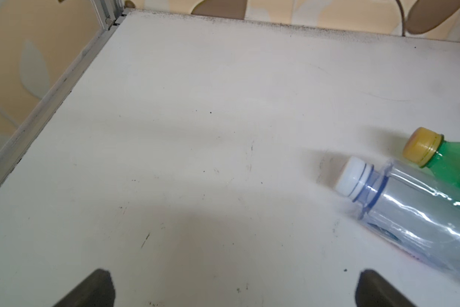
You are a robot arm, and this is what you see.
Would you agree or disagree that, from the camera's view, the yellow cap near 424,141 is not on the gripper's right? Disagree.
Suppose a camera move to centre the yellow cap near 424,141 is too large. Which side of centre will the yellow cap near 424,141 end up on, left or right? Left.
